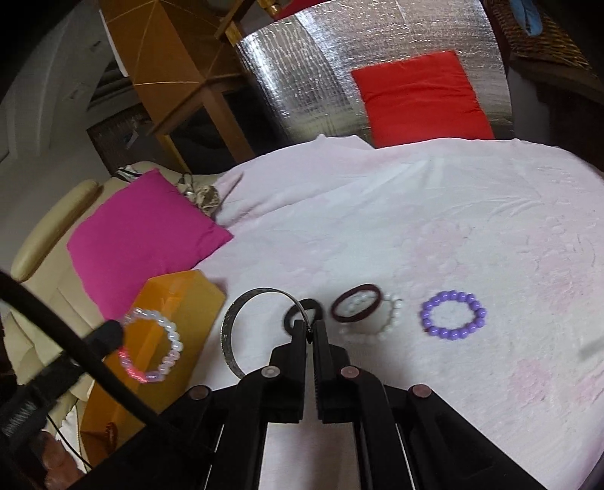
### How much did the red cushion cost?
I can't tell the red cushion's price from a photo.

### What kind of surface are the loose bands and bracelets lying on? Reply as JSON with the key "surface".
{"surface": "bed with a pale cover"}

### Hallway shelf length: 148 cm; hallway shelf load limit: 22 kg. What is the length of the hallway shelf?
The hallway shelf is 148 cm long.

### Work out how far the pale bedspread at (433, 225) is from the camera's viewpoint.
around 26.0 centimeters

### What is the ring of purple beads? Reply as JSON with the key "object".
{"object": "bracelet"}

